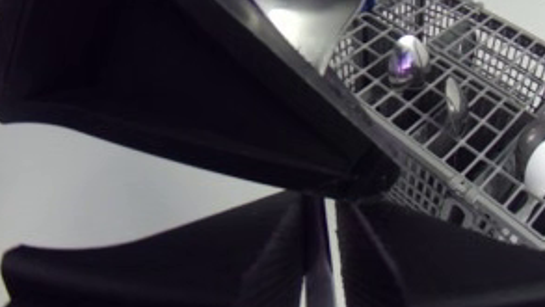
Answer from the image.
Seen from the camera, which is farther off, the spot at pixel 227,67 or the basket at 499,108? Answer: basket at 499,108
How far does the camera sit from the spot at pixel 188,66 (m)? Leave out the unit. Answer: 0.086
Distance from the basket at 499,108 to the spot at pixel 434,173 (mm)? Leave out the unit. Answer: 61
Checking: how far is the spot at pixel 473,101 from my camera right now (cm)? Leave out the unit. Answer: 24.3
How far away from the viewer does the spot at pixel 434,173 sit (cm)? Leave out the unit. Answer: 23.5
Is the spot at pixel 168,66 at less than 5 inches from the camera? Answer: Yes.
